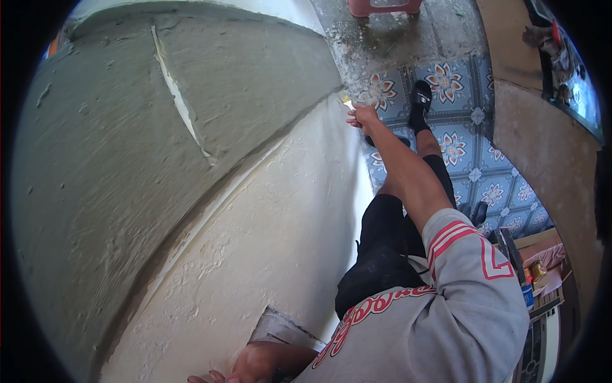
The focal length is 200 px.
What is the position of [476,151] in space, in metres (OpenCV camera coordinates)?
(1.028, -0.271, 0.878)

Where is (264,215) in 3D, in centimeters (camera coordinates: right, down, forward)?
(-7.6, 3.3, 31.4)

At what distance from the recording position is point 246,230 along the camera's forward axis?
0.898 ft

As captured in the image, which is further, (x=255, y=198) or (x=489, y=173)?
(x=489, y=173)

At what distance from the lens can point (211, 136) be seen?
21.4cm

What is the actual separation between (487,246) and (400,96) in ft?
3.141

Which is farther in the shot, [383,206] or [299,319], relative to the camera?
[383,206]

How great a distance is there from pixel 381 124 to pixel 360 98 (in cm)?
61.2

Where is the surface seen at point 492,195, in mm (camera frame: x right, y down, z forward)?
(1358, 2, 990)

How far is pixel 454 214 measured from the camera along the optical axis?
219mm

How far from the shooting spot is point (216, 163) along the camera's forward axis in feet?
0.730

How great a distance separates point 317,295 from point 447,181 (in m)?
0.485

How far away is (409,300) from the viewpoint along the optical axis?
0.220 metres

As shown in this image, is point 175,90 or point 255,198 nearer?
point 175,90

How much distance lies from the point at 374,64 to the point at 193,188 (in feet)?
3.323

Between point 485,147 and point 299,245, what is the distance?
1.247m

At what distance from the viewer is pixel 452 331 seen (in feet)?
0.372

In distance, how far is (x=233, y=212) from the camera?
0.253 m

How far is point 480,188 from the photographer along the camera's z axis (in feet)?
3.292

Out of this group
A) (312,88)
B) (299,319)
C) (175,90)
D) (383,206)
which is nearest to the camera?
(175,90)

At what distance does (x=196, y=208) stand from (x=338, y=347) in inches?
10.60

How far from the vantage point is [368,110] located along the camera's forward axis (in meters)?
0.497

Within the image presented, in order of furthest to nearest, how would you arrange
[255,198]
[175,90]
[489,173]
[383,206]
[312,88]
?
[489,173], [383,206], [312,88], [255,198], [175,90]
